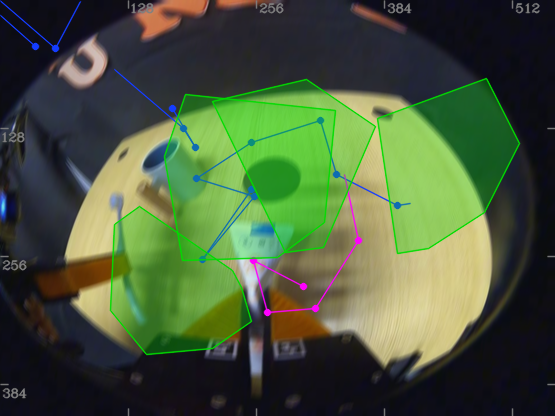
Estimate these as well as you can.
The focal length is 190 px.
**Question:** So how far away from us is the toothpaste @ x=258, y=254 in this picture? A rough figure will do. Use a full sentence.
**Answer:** The distance from the camera to the toothpaste @ x=258, y=254 is 13 centimeters.

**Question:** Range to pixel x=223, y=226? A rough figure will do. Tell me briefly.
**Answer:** Pixel x=223, y=226 sits 24 centimeters from the camera.

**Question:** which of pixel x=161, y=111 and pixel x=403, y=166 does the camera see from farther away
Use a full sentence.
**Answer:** Of pixel x=161, y=111 and pixel x=403, y=166, the one with the larger depth is pixel x=161, y=111.

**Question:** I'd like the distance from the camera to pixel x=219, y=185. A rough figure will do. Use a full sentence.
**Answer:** The distance between the camera and pixel x=219, y=185 comes out to 28 centimeters.

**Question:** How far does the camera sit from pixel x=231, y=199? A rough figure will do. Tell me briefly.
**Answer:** The depth at pixel x=231, y=199 is 26 centimeters.

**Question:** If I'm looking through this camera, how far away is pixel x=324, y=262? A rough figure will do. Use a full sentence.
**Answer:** Seen from the camera, pixel x=324, y=262 lies at a depth of 20 centimeters.

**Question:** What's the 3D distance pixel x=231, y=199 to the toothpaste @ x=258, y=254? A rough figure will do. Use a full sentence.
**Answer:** Pixel x=231, y=199 and the toothpaste @ x=258, y=254 sit about 15 centimeters from each other.

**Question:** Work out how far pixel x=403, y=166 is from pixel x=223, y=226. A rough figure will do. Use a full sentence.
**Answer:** In the real scene, pixel x=403, y=166 and pixel x=223, y=226 are separated by 30 centimeters, point to point.

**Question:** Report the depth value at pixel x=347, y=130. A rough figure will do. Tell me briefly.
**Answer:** The depth of pixel x=347, y=130 is 30 centimeters.

